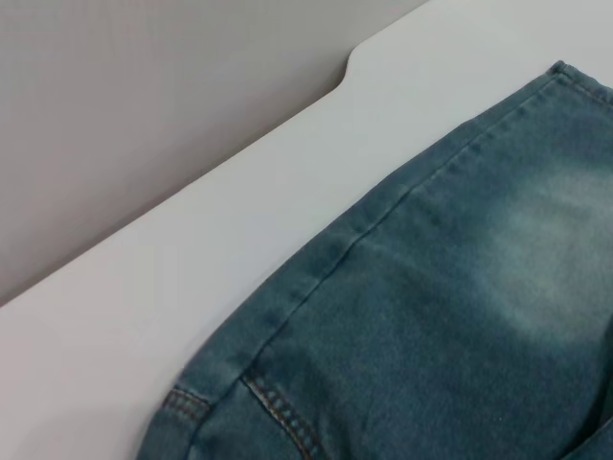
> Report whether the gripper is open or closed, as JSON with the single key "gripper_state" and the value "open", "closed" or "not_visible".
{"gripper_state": "not_visible"}
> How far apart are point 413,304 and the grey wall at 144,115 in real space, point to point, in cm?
roughly 18.9 cm
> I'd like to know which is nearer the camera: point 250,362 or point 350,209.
point 250,362
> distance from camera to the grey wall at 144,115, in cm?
roughly 33.7 cm
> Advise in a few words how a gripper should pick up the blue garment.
pinch an edge and lift
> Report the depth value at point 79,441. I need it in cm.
roughly 27.6 cm
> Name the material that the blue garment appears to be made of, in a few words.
denim fabric
